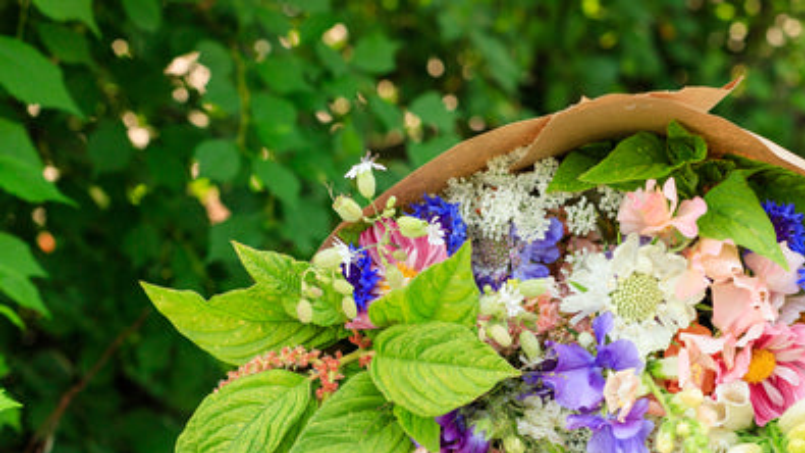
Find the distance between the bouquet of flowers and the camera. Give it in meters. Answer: 0.774
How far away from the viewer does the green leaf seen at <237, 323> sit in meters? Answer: 0.797
